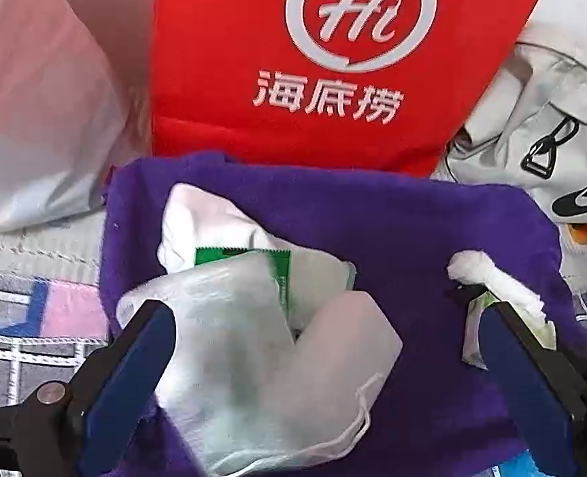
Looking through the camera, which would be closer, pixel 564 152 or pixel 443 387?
pixel 443 387

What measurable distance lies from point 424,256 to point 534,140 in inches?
5.72

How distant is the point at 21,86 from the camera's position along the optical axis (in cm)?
15.9

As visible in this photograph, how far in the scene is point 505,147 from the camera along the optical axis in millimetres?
326

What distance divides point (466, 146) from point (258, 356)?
0.905ft

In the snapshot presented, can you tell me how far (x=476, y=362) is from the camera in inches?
10.24

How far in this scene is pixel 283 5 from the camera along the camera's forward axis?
19.4cm

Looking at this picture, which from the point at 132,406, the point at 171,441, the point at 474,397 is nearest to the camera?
the point at 132,406

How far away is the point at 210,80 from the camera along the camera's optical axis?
0.235 meters

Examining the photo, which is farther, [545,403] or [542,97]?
[542,97]

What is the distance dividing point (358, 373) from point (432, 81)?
18.4 centimetres

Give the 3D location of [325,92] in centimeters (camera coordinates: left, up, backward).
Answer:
(-1.9, 9.0, -24.7)

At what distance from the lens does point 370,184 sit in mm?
299

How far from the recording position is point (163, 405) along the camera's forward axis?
19.4 centimetres

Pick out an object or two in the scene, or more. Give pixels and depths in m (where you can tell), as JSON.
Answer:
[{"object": "white mesh pouch", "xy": [259, 372]}, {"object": "green-and-white tissue pack", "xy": [280, 271]}, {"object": "knotted white cloth", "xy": [490, 277], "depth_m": 0.289}, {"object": "purple towel", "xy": [389, 222], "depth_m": 0.316}, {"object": "grey Nike bag", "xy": [579, 141], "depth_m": 0.301}]

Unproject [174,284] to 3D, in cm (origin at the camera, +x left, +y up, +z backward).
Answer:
(5.8, -2.3, -19.7)

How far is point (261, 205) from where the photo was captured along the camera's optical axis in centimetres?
28.2

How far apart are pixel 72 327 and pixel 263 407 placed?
4.92 inches
